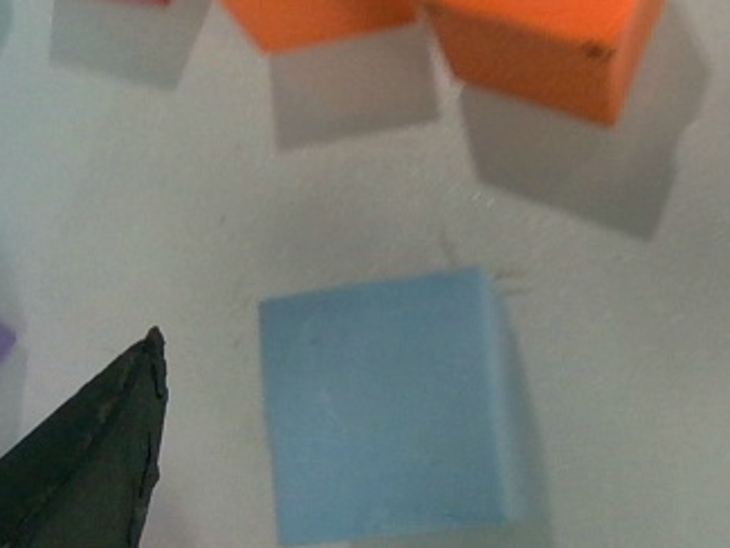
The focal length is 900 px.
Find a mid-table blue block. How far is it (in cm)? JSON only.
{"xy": [389, 376], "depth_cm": 22.0}
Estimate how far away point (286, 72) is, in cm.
33.4
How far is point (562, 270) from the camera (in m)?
0.288
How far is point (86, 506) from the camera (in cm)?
8.1
